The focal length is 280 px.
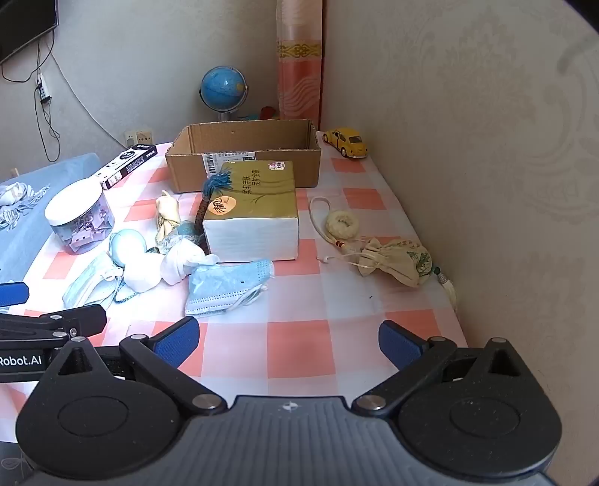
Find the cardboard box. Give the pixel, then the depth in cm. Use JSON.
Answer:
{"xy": [243, 165], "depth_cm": 34.3}

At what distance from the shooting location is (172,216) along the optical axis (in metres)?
0.34

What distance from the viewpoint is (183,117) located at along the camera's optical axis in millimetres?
1229

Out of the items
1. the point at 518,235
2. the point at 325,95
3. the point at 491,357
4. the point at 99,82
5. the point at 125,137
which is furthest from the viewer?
the point at 125,137

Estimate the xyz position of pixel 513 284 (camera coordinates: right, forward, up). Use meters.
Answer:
(0.191, 0.182, -0.024)

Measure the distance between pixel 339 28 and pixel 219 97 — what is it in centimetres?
62.3

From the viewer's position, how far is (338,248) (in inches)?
12.66

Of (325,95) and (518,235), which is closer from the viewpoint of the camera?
(518,235)

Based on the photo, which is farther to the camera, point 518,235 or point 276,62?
point 276,62

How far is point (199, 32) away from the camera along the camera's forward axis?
932 millimetres

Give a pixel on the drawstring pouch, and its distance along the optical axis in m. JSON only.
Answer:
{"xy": [397, 262], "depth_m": 0.260}

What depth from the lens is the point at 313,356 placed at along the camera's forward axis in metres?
0.23

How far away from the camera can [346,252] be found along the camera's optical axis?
308mm

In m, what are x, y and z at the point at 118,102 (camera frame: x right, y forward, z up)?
(-0.897, 1.095, 0.810)

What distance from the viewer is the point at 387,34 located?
33.9 centimetres

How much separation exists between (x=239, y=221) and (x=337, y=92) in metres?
0.63

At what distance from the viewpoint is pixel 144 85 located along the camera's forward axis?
1069 millimetres

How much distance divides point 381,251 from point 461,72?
0.22 m

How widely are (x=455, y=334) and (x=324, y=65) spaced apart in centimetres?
91.6
